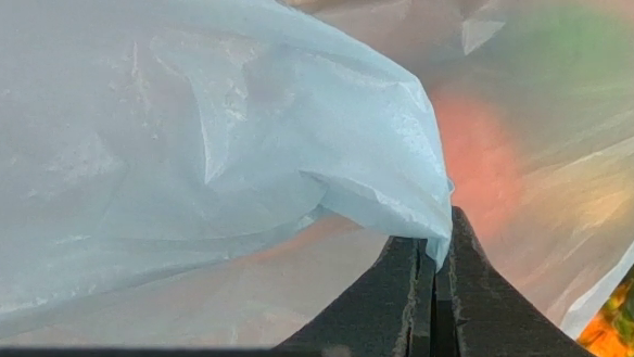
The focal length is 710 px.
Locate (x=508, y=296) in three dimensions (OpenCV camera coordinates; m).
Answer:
(0.026, 0.016, 0.095)

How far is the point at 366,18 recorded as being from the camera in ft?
1.136

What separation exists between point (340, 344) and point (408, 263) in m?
0.031

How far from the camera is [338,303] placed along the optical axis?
3.76 inches

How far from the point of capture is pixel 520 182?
0.322 m

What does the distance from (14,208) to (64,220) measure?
1.5 cm

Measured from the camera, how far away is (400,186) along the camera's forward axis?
124 millimetres

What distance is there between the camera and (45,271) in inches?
9.04

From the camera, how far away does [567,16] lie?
0.342 metres

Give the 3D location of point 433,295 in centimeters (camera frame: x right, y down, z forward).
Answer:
(1.7, 1.6, 9.9)

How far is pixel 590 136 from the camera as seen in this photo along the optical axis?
1.070ft

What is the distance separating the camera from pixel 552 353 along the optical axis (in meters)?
0.077

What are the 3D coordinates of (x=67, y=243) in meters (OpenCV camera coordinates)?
(-0.073, 0.019, 0.227)

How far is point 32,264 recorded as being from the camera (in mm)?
230

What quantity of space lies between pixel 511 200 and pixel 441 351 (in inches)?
9.97
